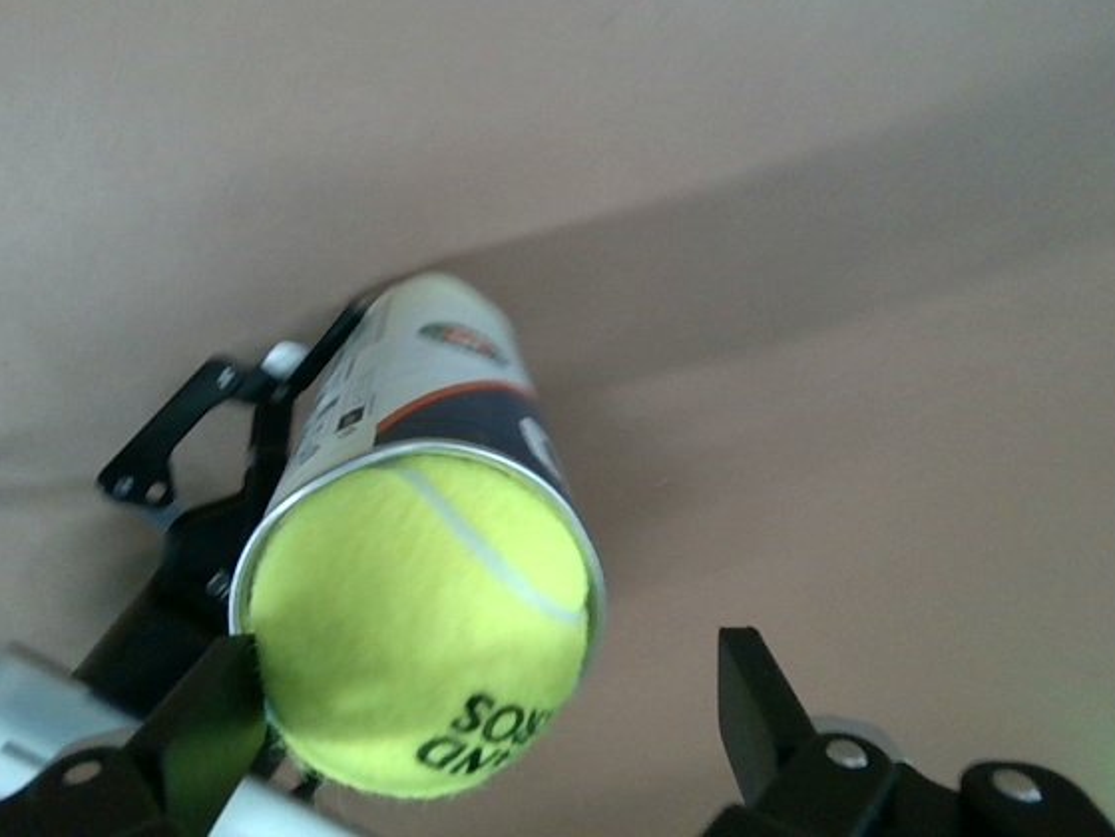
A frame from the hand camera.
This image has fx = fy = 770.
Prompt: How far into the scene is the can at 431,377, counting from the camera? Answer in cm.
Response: 19.5 cm

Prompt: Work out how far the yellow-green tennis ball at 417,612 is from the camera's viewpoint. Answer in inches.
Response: 5.6 in

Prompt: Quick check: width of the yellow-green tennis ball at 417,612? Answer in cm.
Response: 6.4 cm

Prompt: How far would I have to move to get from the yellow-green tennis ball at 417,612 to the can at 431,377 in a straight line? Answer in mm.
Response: 69 mm

